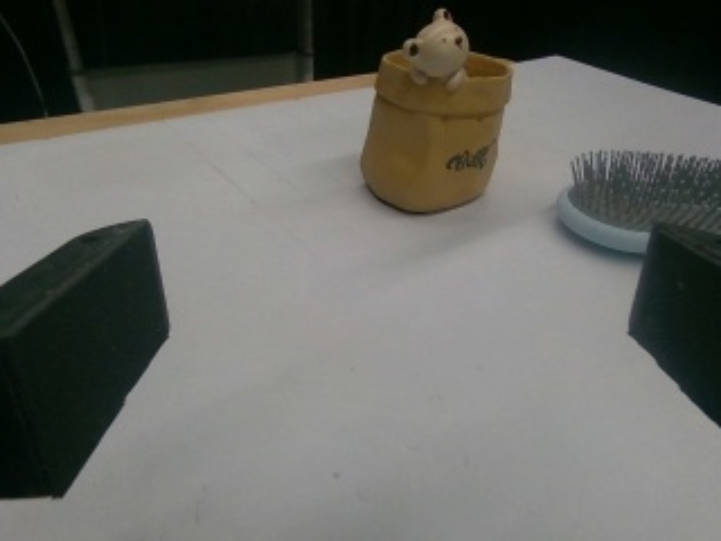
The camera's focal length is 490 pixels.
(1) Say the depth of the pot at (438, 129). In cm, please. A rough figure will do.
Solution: 26
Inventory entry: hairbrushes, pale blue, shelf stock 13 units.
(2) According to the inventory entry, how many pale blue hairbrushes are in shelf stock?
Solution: There are 13 units in shelf stock.
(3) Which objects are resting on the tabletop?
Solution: A tan pot with an animal figure, and a hairbrush
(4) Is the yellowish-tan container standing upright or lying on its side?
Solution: It is standing upright.
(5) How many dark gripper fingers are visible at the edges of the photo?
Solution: Two
